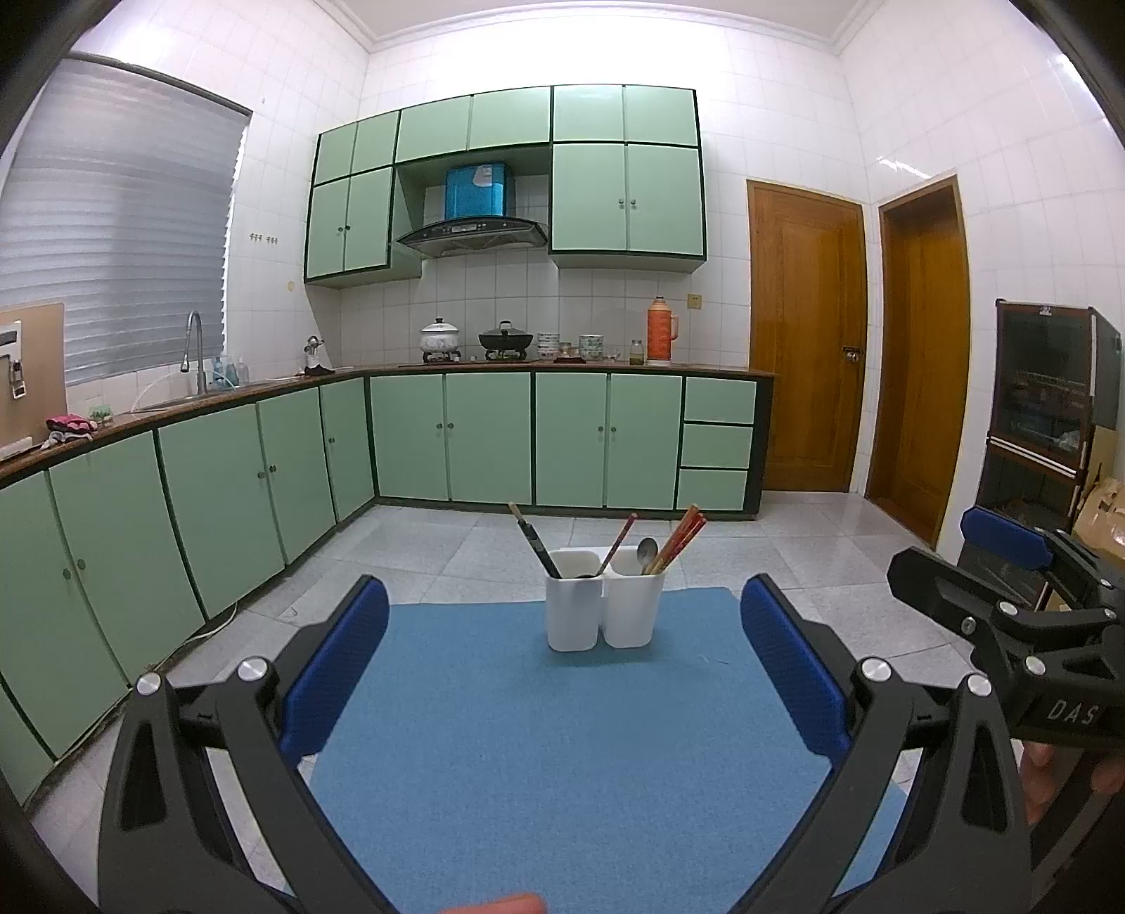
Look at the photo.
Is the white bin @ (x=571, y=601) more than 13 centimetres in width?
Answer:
nope
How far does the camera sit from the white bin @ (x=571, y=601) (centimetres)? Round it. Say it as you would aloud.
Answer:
fifty centimetres
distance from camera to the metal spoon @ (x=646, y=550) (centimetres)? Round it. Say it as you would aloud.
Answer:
fifty-six centimetres
